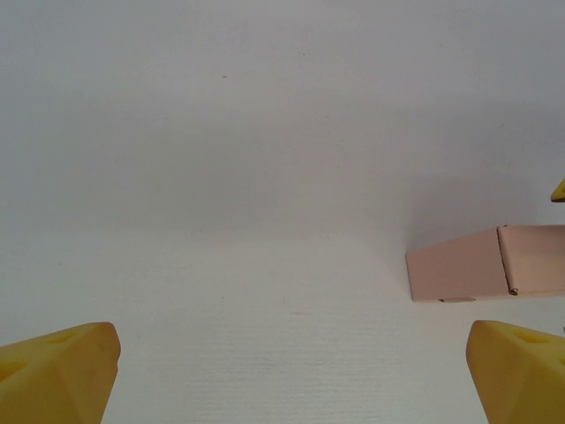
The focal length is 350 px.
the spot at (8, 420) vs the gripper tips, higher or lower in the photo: Lower.
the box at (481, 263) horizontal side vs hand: Right.
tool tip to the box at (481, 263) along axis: 10.6 centimetres.
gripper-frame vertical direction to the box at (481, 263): Down.
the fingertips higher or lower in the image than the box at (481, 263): Lower.
